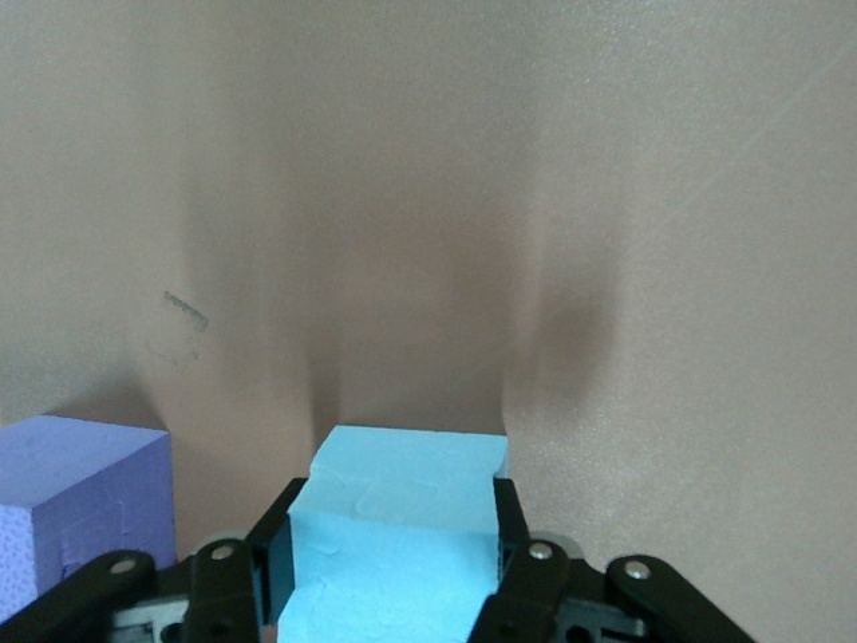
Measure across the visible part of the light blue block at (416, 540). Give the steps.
Actual size ≈ 5.3 cm
Edges: (292, 532), (499, 546)
Size in pixels = √((499 - 292)² + (546 - 532)²) = 207 px
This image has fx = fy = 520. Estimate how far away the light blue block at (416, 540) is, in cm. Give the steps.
Depth = focal length · actual size / size in pixels = 520 · 5.3 / 207 = 13.3 cm
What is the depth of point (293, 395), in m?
0.19
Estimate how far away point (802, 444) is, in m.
0.16
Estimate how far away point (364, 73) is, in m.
0.16
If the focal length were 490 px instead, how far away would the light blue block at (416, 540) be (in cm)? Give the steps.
Depth = focal length · actual size / size in pixels = 490 · 5.3 / 207 = 12.5 cm
